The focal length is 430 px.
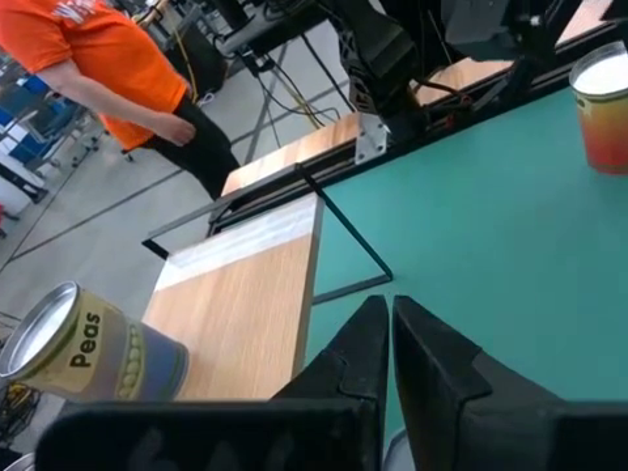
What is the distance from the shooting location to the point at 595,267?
13.31 inches

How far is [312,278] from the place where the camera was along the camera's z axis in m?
0.326

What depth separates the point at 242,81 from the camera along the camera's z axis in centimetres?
408.1

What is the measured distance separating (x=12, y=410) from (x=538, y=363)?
3.109m

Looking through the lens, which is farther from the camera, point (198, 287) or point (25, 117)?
point (25, 117)

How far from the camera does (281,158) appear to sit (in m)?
0.779

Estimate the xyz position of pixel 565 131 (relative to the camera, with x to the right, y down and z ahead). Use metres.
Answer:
(0.276, -0.114, 0.442)

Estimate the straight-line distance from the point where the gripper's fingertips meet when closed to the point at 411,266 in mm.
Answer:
362

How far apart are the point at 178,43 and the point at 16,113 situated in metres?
2.475

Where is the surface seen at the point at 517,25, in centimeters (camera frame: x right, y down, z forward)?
(12.5, -12.9, 25.0)

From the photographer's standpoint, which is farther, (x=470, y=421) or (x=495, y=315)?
(x=495, y=315)

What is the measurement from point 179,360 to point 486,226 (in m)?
0.317

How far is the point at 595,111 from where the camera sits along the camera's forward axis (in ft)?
1.110

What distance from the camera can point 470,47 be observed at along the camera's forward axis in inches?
10.73

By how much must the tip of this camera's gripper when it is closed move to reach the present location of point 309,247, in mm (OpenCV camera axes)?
(-23, -10, 231)

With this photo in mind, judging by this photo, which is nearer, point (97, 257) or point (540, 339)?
point (540, 339)

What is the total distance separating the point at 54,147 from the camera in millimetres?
5350

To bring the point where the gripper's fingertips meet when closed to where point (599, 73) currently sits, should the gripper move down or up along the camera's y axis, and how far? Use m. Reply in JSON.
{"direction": "up", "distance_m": 0.158}

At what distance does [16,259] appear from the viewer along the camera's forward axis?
457.5 cm

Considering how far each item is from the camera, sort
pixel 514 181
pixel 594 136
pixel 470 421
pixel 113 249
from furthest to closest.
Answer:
pixel 113 249, pixel 514 181, pixel 594 136, pixel 470 421

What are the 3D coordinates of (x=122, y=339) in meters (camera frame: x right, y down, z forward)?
(-0.132, 0.072, 0.303)

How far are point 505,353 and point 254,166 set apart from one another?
0.606 metres

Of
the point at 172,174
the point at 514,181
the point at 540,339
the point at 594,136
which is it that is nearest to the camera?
the point at 540,339

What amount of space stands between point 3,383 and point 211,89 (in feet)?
9.497

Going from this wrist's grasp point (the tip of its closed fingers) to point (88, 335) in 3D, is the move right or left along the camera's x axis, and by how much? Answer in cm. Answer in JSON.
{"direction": "left", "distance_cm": 16.6}

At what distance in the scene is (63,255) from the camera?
3.856m

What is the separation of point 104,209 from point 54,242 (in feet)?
2.137
